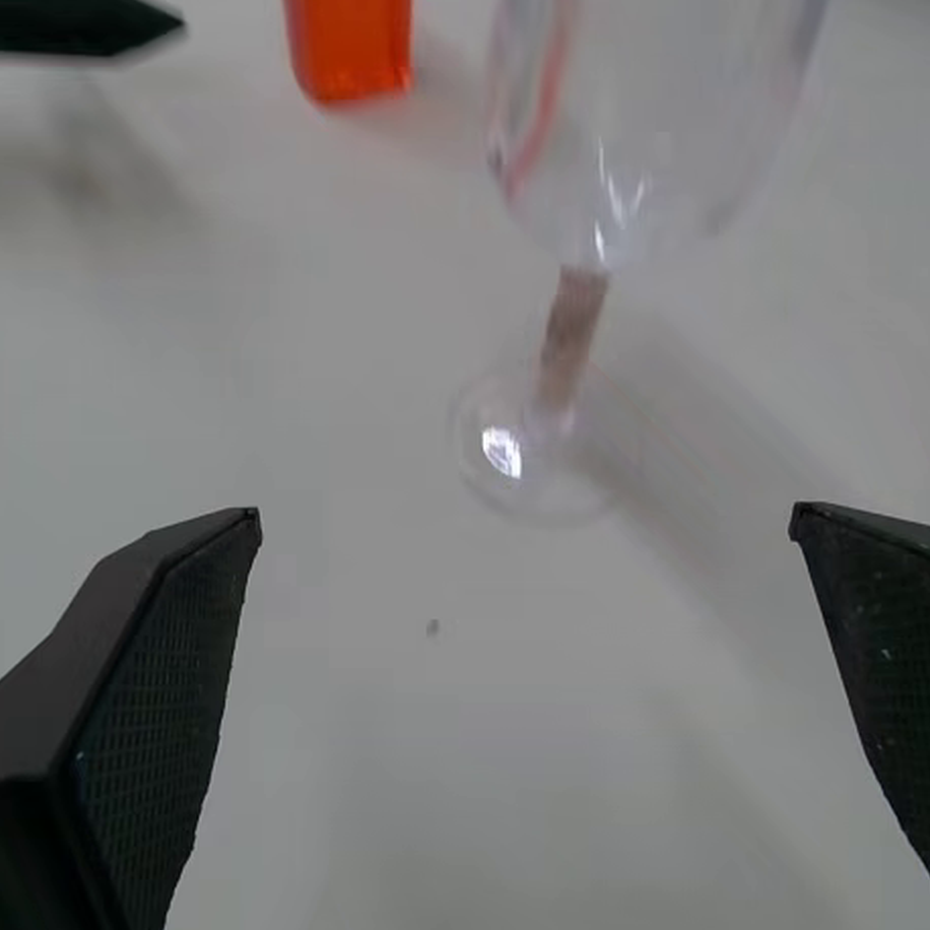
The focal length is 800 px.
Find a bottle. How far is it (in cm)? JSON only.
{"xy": [348, 15], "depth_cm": 36.3}
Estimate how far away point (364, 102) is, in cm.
39.2
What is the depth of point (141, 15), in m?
0.291
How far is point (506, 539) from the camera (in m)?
0.254
